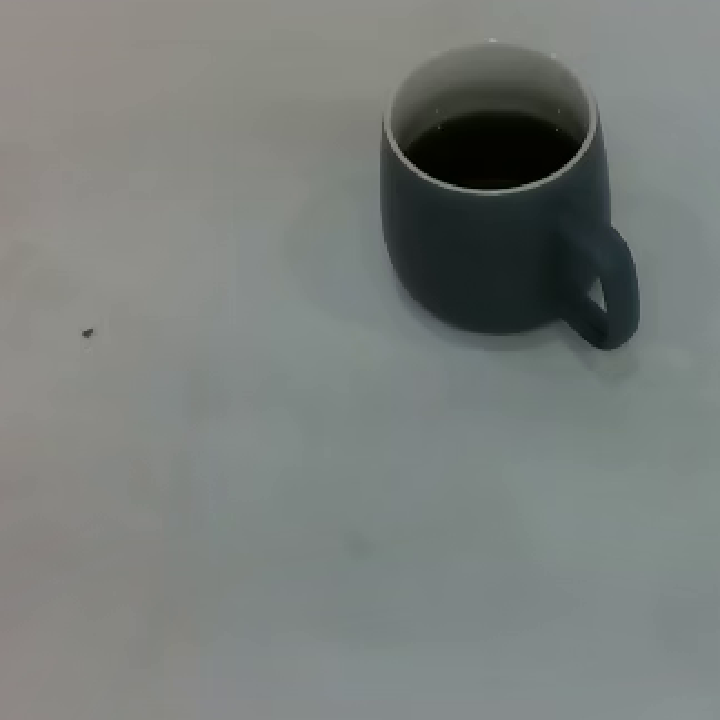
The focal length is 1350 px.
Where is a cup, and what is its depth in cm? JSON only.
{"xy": [498, 232], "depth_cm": 50.5}
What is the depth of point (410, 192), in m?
0.508
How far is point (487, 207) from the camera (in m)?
0.494
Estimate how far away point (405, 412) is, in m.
0.554
